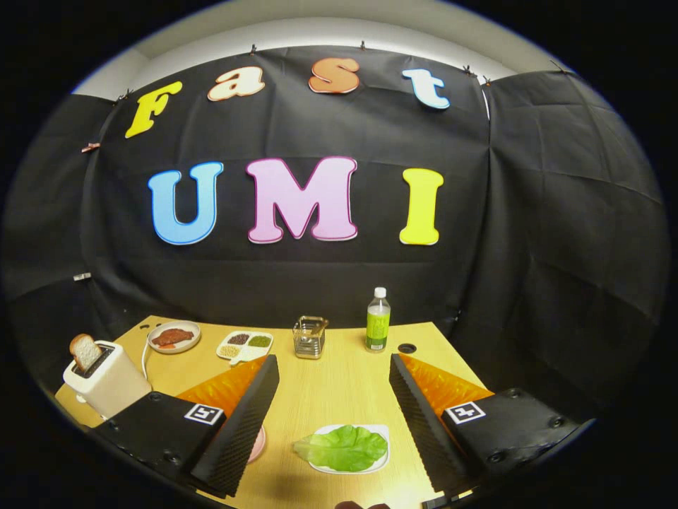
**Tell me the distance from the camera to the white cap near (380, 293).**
57.4 cm

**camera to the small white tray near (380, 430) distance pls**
30.9 cm

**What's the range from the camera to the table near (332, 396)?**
42.6 cm

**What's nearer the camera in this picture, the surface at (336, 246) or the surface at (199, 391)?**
The surface at (199, 391)

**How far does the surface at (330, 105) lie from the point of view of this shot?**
67.4 cm

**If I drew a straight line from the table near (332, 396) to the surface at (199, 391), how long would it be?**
45.3 cm

